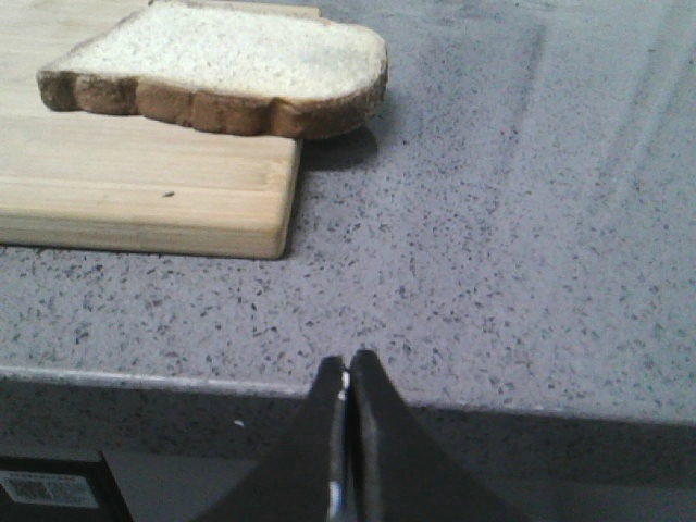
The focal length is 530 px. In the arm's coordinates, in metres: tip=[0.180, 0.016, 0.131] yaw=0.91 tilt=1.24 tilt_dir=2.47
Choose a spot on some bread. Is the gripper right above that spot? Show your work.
Bread: at (223, 65)
Spot straight below the gripper: (355, 466)
Error right in the picture ≈ -0.057 m
Error up in the picture ≈ 0.167 m
Picture right, in the arm's axes = (cos(yaw), sin(yaw)) = (cos(0.91), sin(0.91)) = (0.614, 0.790)
Picture up, in the arm's axes = (-sin(yaw), cos(yaw)) = (-0.790, 0.614)
Move = error right × picture right + error up × picture up = -0.057 × (0.614, 0.790) + 0.167 × (-0.790, 0.614) = (-0.167, 0.058) m
Goal = tip + move = (0.180, 0.016) + (-0.167, 0.058) = (0.013, 0.074) m
Length of the move = √((-0.167)² + 0.058²) = 0.177 m
Lined up (within 0.02 m)? 0.177 ≥ 0.02, so no
